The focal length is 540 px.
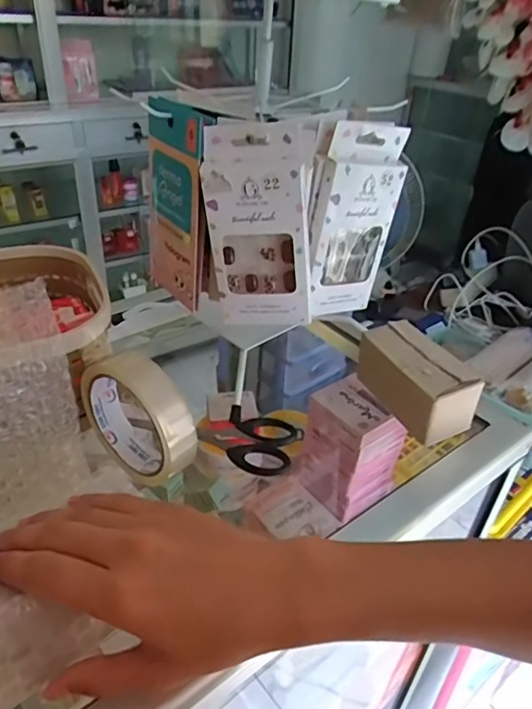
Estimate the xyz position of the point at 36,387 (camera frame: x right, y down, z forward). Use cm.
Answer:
(-15.2, 2.2, 35.8)

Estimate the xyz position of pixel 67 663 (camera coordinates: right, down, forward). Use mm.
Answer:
(-99, 153, 268)

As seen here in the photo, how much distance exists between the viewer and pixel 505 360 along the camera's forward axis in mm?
747

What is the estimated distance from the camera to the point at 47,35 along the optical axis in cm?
156.6

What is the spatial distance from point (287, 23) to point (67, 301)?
205.2 centimetres

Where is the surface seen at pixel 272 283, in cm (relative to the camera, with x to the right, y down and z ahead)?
(0.4, -5.3, 40.3)

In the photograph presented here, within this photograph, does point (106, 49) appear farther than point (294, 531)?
Yes

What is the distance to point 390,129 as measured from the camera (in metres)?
0.383

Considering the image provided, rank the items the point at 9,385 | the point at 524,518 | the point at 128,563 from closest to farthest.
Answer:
the point at 128,563, the point at 9,385, the point at 524,518

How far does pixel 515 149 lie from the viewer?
1.094m

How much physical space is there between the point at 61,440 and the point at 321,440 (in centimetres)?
28.6

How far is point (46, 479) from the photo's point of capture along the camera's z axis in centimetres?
37.2

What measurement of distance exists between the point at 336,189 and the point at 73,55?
69.35 inches

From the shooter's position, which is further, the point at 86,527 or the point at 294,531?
the point at 294,531

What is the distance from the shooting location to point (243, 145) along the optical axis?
0.358m

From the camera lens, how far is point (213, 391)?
0.647 metres

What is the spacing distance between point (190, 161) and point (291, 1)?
2.043m

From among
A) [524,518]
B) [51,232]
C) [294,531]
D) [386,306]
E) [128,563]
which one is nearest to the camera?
[128,563]

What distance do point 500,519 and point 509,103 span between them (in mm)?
810

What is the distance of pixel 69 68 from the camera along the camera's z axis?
173.9cm

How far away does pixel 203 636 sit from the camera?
0.799 ft

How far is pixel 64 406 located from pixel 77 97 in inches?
66.10
